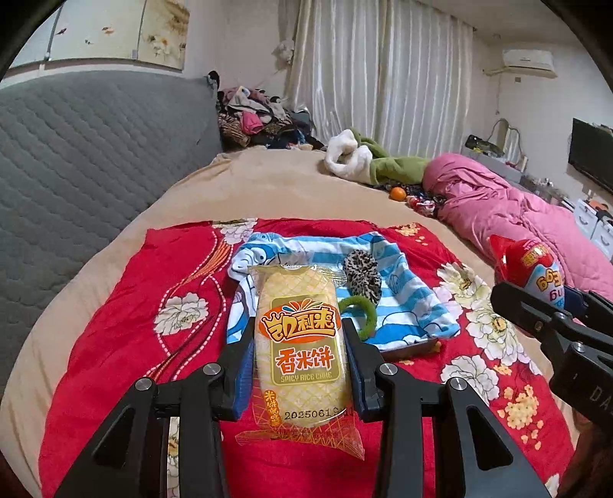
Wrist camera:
- What depth would a depth sensor at the camera report for the leopard scrunchie at column 362, row 274 in inches? Digits only.
= 16.4
- does the yellow rice cake packet at column 301, row 345 sit closer to the lens than the point at column 263, row 207 does
= yes
- Who is nearer to the camera, the blue striped cartoon cloth at column 402, row 299 or the red floral cloth at column 134, row 326?
= red floral cloth
